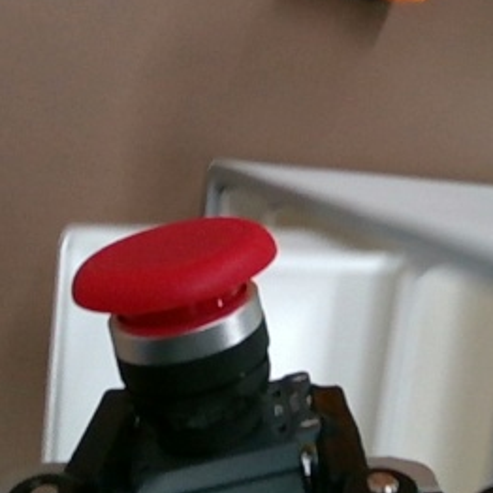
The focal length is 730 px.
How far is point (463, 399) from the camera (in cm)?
23.7
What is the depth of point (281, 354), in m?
0.33
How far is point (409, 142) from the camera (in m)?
0.52
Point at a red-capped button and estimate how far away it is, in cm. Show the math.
Pixel: (177, 277)
Opposite edges: (85, 308), (274, 244)
Apparent span = √((274 - 85)² + (308 - 244)²) = 200 px
Real span ≈ 3.8 cm
Depth = focal length · real span / apparent span = 730 · 3.8 / 200 = 13.9 cm
